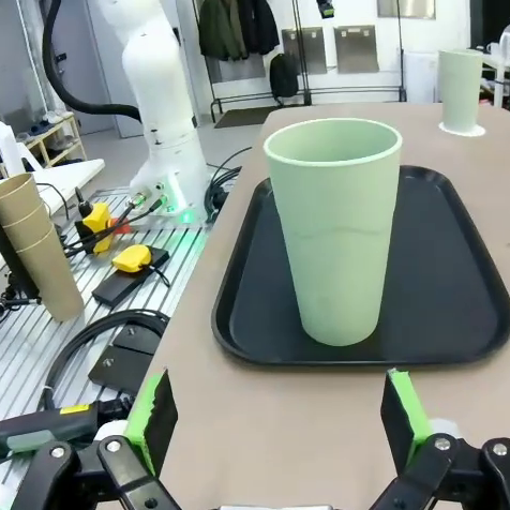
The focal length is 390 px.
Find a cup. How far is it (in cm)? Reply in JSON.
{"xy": [333, 230], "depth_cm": 23.0}
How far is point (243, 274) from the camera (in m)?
0.40
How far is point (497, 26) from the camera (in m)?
3.08
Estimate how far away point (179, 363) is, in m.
0.32
